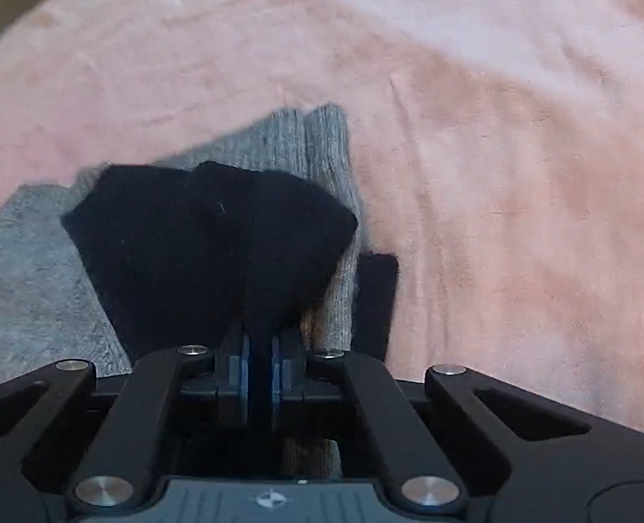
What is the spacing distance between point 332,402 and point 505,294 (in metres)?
0.07

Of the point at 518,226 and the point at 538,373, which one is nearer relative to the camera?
the point at 538,373

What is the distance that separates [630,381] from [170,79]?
285 mm

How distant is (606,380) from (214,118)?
21.2 cm

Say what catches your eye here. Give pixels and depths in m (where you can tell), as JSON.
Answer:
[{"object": "black cloth", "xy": [210, 238], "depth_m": 0.169}, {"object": "grey garment", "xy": [16, 283]}]

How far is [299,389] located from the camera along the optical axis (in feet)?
0.32

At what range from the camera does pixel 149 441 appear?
6.8 centimetres

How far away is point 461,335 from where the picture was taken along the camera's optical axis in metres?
0.14

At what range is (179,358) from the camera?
0.10m

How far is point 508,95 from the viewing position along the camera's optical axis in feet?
0.58

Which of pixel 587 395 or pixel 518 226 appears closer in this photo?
pixel 587 395

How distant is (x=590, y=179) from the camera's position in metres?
0.15

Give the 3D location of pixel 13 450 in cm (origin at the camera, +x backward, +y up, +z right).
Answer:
(-6.2, -2.6, -3.9)

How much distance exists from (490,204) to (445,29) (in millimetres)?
91

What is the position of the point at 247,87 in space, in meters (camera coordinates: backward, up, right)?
(-0.261, 0.085, -0.036)

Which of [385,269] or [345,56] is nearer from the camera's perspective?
[385,269]

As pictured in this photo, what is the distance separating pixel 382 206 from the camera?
7.17 inches

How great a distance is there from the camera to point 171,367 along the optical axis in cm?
9.3
